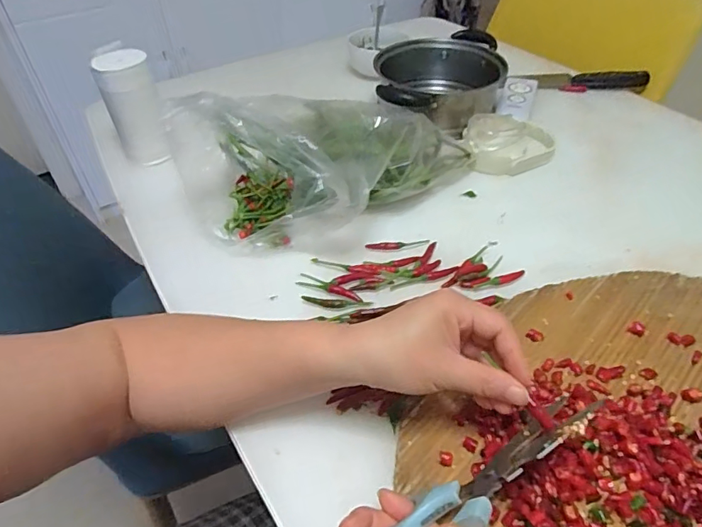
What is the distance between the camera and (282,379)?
35.8cm

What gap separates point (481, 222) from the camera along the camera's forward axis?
1.934 feet

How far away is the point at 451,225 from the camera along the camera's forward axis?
0.585 m

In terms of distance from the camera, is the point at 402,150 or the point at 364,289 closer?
the point at 364,289

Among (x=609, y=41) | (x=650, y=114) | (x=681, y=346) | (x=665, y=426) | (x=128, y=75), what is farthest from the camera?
(x=609, y=41)

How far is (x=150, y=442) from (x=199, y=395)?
402mm

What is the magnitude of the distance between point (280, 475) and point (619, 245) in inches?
17.60

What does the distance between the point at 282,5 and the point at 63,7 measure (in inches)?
25.91

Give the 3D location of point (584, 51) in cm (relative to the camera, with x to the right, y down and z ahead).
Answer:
(42.3, -38.4, 90.5)

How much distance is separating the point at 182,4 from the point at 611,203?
147.6 cm

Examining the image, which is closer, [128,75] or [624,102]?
[128,75]

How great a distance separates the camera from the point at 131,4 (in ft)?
4.718

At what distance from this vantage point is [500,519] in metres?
0.334

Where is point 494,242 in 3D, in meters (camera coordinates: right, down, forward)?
(0.163, -0.023, 0.561)

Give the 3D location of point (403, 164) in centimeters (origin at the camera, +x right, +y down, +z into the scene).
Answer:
(6.0, -11.3, 56.8)

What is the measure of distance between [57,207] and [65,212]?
16 mm

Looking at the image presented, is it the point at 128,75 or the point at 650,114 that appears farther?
the point at 650,114

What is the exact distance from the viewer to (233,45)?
5.684 ft

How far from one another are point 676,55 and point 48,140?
175.0 centimetres

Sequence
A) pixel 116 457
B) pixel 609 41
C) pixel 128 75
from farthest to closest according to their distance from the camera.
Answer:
pixel 609 41, pixel 116 457, pixel 128 75

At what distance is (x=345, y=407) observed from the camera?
41.3 centimetres

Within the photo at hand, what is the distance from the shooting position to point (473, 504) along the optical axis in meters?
0.281

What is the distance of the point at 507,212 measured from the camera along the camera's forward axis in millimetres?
601
